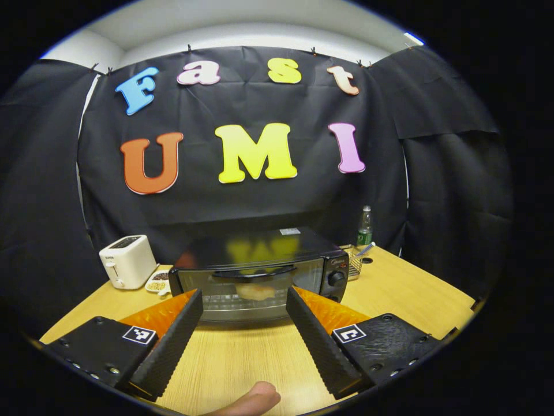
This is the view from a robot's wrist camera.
In this image, the depth of the electric oven @ (258, 274) is roughly 27.1 centimeters.
The image puts the point at (213, 345) at a depth of 24.5 centimeters.
Measured from the camera, the point at (280, 148) is 75.5 centimeters away.
Going straight from the electric oven @ (258, 274) to the point at (210, 206) covers 49.6 centimeters.
The point at (253, 308) has a depth from the camera of 30.2 centimeters.
